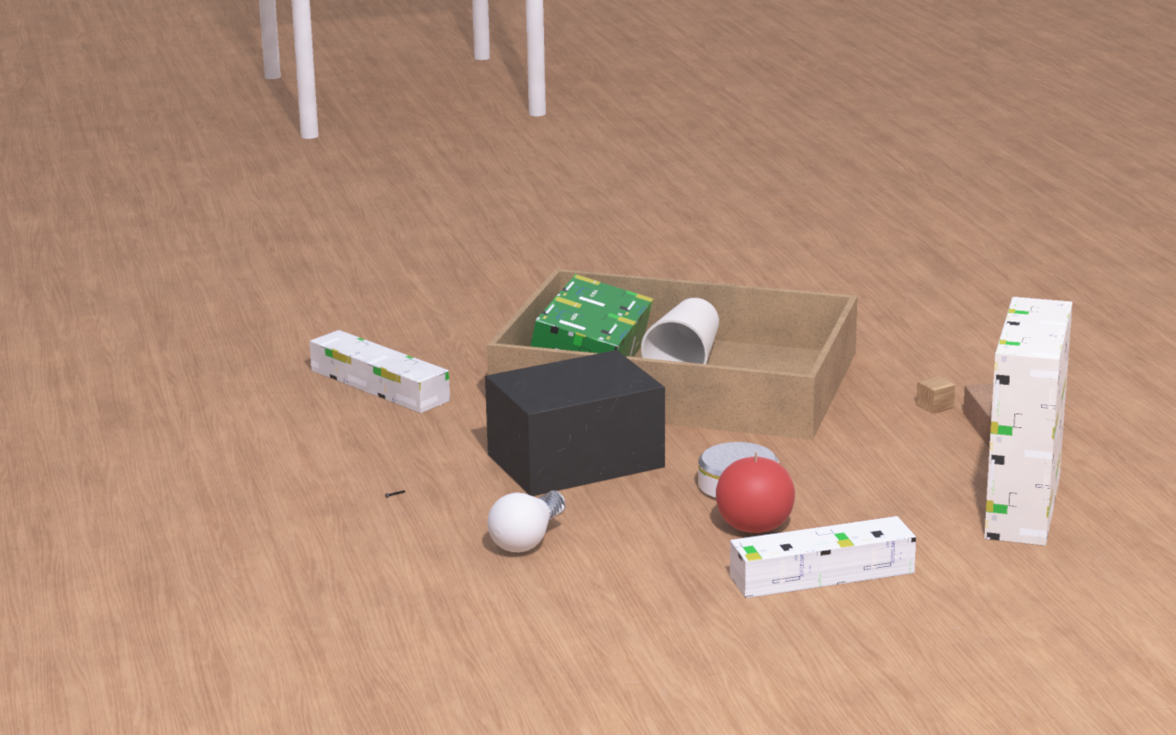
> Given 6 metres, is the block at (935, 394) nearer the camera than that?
Yes
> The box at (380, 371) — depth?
Roughly 2.57 metres
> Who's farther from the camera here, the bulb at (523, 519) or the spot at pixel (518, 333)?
The spot at pixel (518, 333)
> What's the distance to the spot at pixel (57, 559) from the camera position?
Roughly 2.22 metres
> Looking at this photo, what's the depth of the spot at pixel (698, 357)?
Roughly 2.63 metres
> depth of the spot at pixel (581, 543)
Roughly 2.23 metres
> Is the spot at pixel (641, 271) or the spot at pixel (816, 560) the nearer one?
The spot at pixel (816, 560)
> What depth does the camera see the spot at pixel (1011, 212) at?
Roughly 3.16 metres
